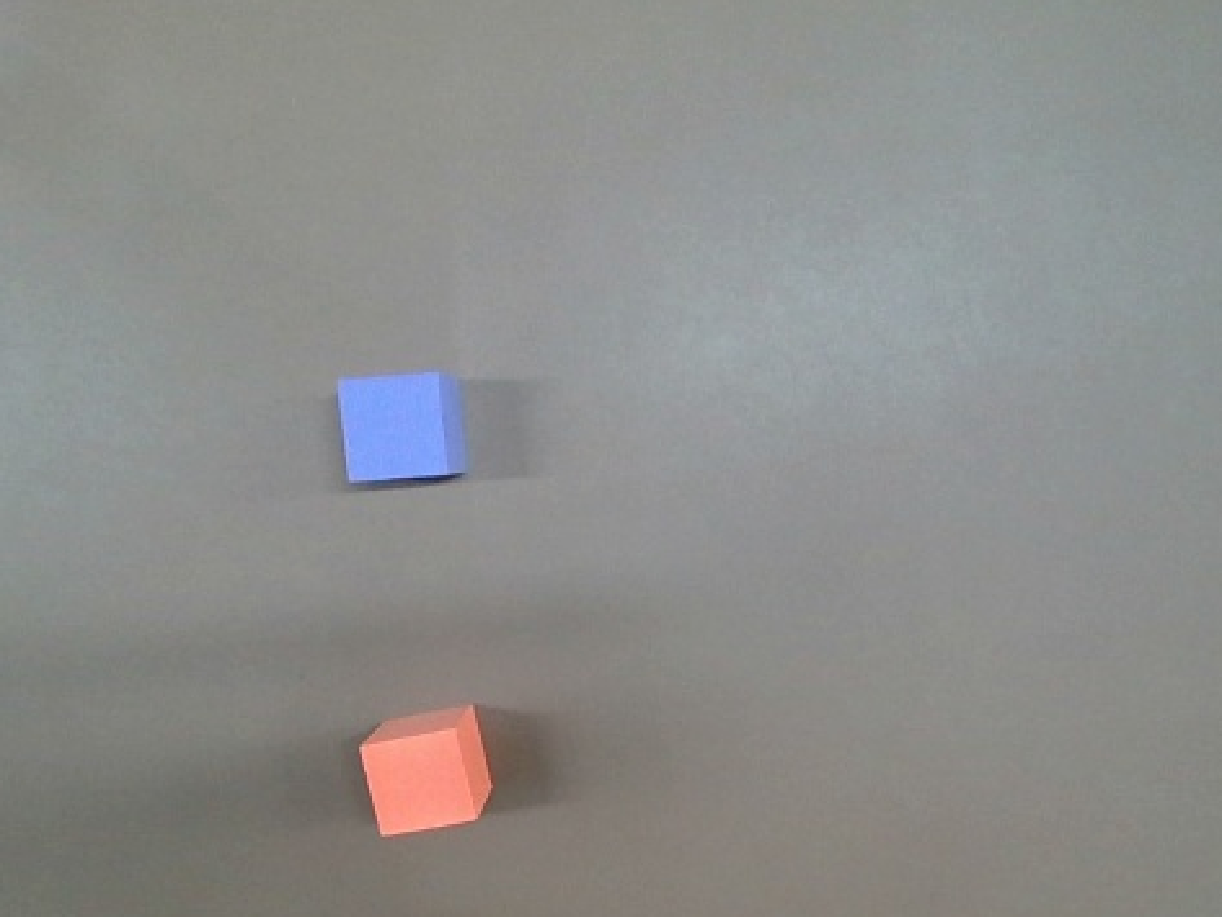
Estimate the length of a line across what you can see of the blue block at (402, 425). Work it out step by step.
Actual size ≈ 5.9 cm
Endpoints: (398, 376), (407, 479)
Size in the image = √((407 − 398)² + (479 − 376)²) = 103 px
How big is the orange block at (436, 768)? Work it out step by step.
Actual size ≈ 7.4 cm
Endpoints: (369, 783), (485, 759)
Size in the image = √((485 − 369)² + (783 − 759)²) = 118 px
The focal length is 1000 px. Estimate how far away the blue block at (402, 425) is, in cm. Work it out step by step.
Depth = focal length × actual size ÷ size in the image = 1000 × 5.9 ÷ 103 = 57.3 cm
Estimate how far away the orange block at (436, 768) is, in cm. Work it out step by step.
Depth = focal length × actual size ÷ size in the image = 1000 × 7.4 ÷ 118 = 62.7 cm
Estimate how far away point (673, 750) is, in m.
0.68
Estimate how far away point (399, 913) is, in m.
0.70
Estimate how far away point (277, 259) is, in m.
0.63
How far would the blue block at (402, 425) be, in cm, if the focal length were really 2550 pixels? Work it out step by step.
Depth = focal length × actual size ÷ size in the image = 2550 × 5.9 ÷ 103 = 146.1 cm
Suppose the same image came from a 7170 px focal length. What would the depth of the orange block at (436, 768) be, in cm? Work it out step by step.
Depth = focal length × actual size ÷ size in the image = 7170 × 7.4 ÷ 118 = 449.6 cm
